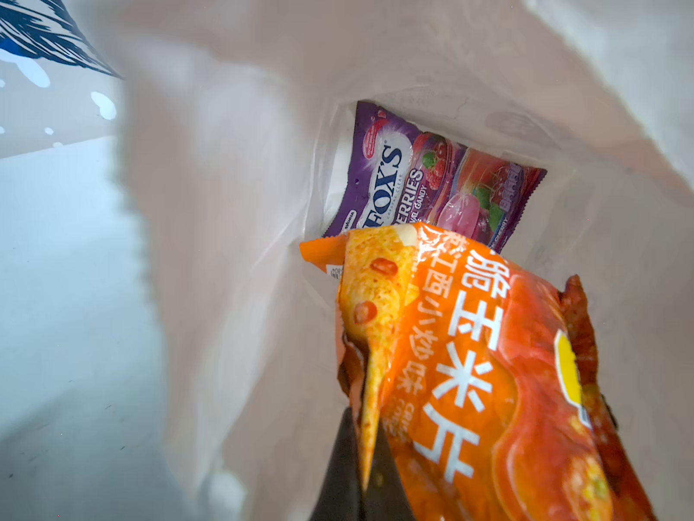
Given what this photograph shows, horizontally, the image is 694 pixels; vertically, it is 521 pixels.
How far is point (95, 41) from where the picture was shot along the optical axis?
0.992 feet

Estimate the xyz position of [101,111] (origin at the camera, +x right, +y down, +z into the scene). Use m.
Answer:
(-0.278, -0.158, 0.340)

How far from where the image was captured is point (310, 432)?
0.20 meters

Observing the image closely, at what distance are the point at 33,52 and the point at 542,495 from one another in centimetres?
47.0

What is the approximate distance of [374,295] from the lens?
9.5 cm

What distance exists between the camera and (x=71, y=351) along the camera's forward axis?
0.21m

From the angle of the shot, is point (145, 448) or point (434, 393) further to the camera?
point (145, 448)

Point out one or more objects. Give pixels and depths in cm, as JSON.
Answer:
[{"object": "glossy purple sweet packet", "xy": [430, 180], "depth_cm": 23.4}]

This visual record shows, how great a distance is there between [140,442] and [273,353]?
0.297 feet

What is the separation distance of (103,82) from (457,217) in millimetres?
397

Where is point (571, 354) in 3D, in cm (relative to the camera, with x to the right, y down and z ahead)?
(7.4, 2.8, 9.3)

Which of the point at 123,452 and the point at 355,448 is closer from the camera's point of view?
the point at 355,448

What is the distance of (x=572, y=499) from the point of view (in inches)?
2.77

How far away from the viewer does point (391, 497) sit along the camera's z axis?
6.2 centimetres

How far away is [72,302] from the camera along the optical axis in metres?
0.23

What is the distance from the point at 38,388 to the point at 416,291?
25.2 cm

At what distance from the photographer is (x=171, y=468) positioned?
183 mm

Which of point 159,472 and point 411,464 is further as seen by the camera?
point 159,472
